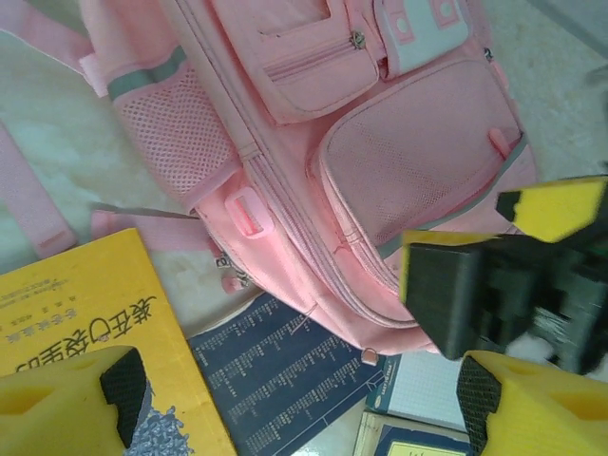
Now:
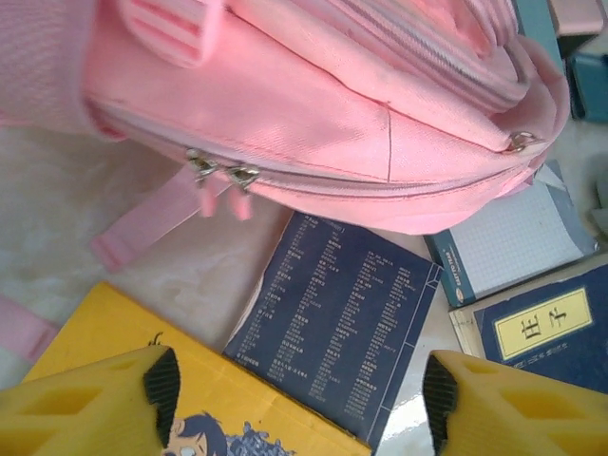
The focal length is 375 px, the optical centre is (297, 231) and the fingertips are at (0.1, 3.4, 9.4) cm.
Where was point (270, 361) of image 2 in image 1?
[216, 368]
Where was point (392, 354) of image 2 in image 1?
[308, 420]
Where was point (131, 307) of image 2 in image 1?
[145, 262]
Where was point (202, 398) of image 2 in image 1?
[153, 367]
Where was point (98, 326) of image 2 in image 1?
[111, 261]
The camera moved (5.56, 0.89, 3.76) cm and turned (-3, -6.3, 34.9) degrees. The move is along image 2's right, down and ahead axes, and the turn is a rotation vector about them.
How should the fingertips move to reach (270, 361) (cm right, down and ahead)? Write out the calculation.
Match in image 1: (216, 368)
Lens distortion: small
Corrected for the turn = (216, 368) rotated by (3, 6.3, -34.9) degrees = (341, 356)
Shift in x = 341 - 270 = 71 px
Pixels from centre = 341 - 297 = 44 px
Depth = (focal length * move right - pixels from centre * move ahead) / shift = (375 * 5.56 - 44 * 3.76) / 71 = (2085 - 165.44) / 71 = 1919.56 / 71 = 27.0 cm
Right of the camera = (x - centre x) * depth / focal length = (270 - 297) * 27.0 / 375 = -1.9 cm
Down from the camera = (y - centre y) * depth / focal length = (361 - 231) * 27.0 / 375 = 9.4 cm
From the fingertips = (right, down, depth) - fingertips = (-1.9, 9.4, 27.0) - (0.1, 3.4, 9.4) = (-2.0, 6.0, 17.6) cm
Would the fingertips close on that exact spot? no
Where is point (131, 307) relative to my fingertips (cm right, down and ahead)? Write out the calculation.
Match in image 1: (145, 262)
Lens distortion: small
Corrected for the turn = (145, 262) rotated by (3, 6.3, -34.9) degrees = (227, 309)
Shift in x = 227 - 131 = 96 px
Pixels from centre = 227 - 297 = -70 px
Depth = (focal length * move right - pixels from centre * move ahead) / shift = (375 * 5.56 - (-70) * 3.76) / 96 = (2085 - (-263.2)) / 96 = 2348.2 / 96 = 24.5 cm
Right of the camera = (x - centre x) * depth / focal length = (131 - 297) * 24.5 / 375 = -10.8 cm
Down from the camera = (y - centre y) * depth / focal length = (307 - 231) * 24.5 / 375 = 5.0 cm
From the fingertips = (right, down, depth) - fingertips = (-10.8, 5.0, 24.5) - (0.1, 3.4, 9.4) = (-10.9, 1.6, 15.1) cm
Would the fingertips close on that exact spot? no
